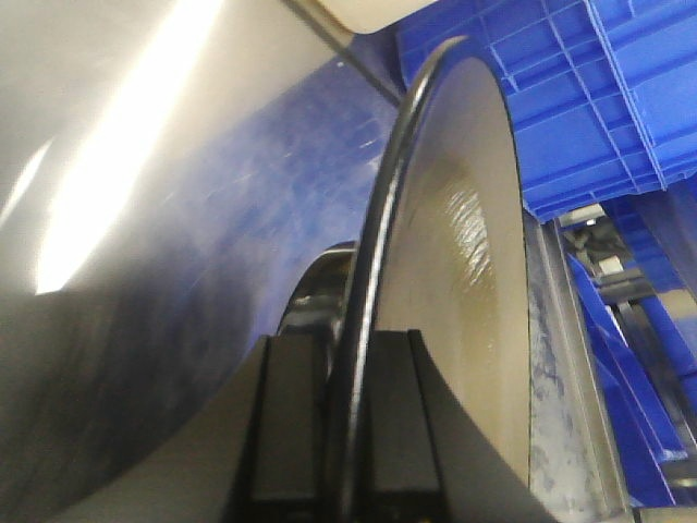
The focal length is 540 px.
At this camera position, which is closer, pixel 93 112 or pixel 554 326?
pixel 93 112

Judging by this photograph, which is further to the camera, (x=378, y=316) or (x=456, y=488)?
(x=378, y=316)

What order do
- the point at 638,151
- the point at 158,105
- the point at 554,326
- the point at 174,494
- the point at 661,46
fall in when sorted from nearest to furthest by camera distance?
the point at 174,494 < the point at 158,105 < the point at 661,46 < the point at 638,151 < the point at 554,326

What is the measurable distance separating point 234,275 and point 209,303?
0.076 ft

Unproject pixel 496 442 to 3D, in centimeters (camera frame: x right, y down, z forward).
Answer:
(6.4, 8.1, 21.8)

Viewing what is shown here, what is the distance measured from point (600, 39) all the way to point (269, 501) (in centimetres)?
46.4

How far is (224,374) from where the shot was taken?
23.8 cm

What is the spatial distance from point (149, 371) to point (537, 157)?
1.693ft

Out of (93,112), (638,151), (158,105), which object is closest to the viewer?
(93,112)

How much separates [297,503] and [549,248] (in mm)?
754

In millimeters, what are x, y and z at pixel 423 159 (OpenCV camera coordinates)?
(21, -19, 128)

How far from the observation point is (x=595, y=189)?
2.209 feet

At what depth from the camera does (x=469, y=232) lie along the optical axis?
0.205m

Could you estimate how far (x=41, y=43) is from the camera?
0.726 feet

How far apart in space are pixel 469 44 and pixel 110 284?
0.156 metres

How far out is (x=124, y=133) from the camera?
241 millimetres

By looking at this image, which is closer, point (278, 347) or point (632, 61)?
point (278, 347)

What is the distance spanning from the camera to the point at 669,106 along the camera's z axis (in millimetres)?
532

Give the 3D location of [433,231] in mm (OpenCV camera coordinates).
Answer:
(32, -3, 176)

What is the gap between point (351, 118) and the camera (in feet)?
1.350

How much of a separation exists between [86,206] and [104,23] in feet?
0.317

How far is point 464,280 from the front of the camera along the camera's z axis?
0.208 m

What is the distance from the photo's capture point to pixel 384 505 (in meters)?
0.070
